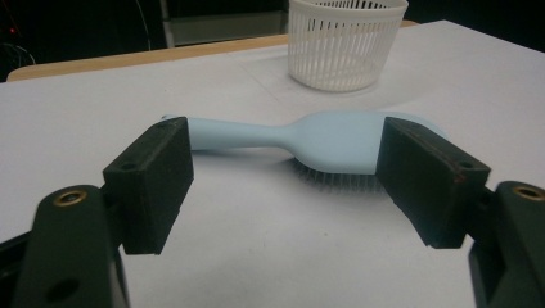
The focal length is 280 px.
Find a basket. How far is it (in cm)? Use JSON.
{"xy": [343, 30], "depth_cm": 28.7}
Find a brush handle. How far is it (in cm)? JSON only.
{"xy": [215, 135], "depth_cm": 22.3}
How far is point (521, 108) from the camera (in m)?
0.344
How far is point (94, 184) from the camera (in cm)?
20.8
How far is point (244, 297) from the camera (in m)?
0.154
